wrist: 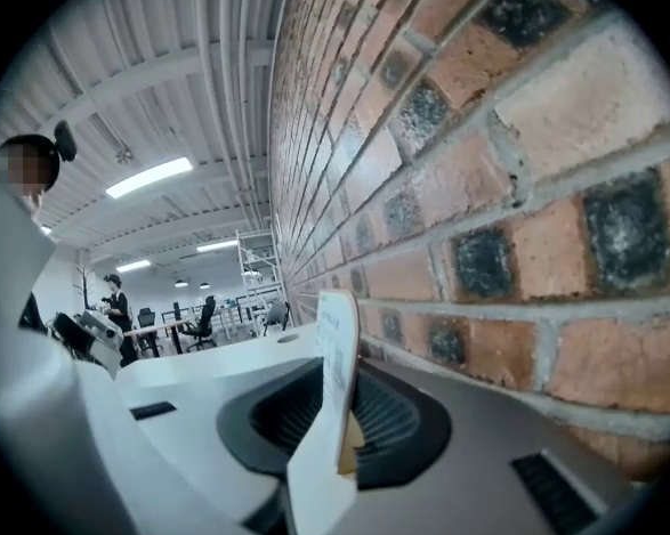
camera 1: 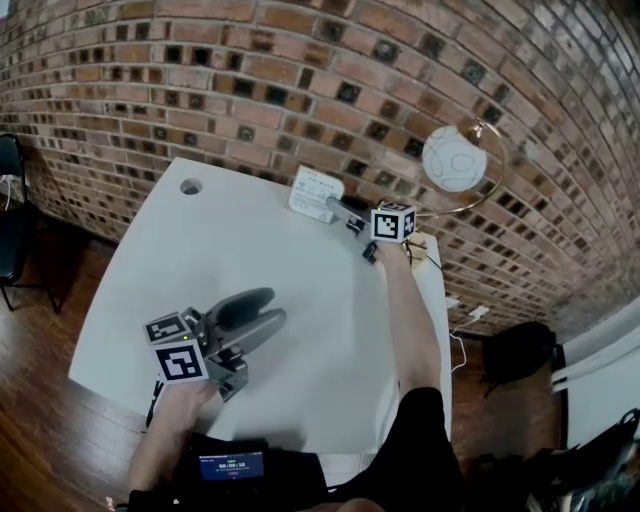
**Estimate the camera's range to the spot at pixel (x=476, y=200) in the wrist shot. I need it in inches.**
Maybe 3.3 inches.

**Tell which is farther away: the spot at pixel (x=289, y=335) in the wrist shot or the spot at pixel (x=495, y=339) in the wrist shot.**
It's the spot at pixel (x=289, y=335) in the wrist shot.

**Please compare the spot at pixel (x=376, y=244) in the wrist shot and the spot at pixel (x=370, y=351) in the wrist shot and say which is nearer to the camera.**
The spot at pixel (x=376, y=244) in the wrist shot is the nearer one.

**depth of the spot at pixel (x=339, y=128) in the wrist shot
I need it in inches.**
I'd say 8.5 inches.

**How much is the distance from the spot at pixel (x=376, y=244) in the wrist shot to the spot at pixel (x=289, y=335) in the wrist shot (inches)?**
Around 14.4 inches.

